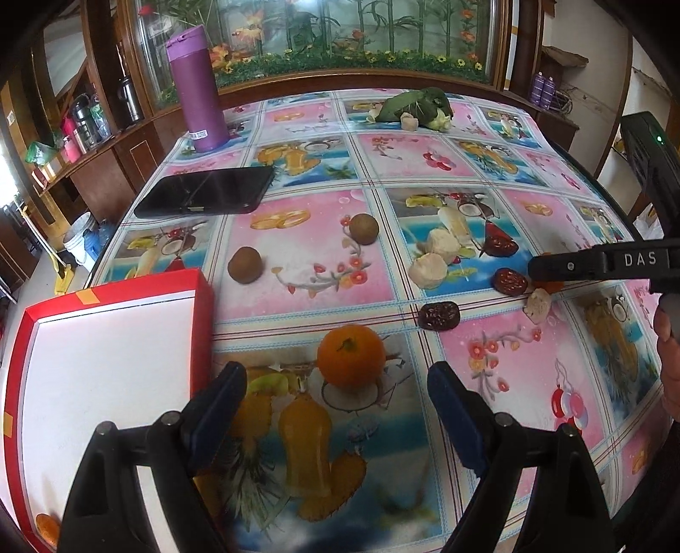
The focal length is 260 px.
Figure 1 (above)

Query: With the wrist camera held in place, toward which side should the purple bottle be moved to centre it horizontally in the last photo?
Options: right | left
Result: right
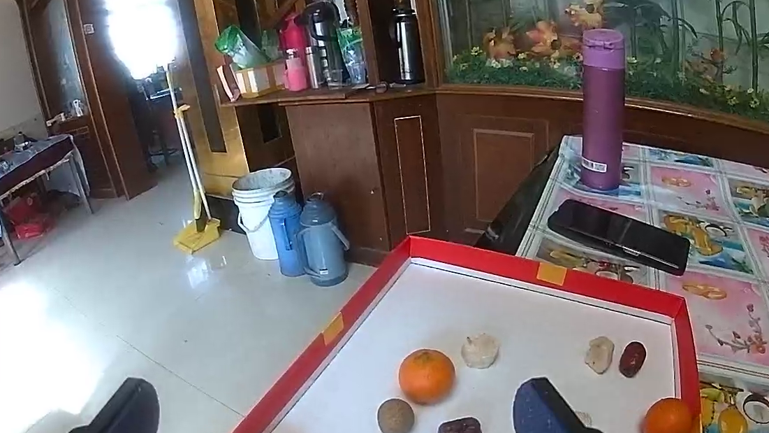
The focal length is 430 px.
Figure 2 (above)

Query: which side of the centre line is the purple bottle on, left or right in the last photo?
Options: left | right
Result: right
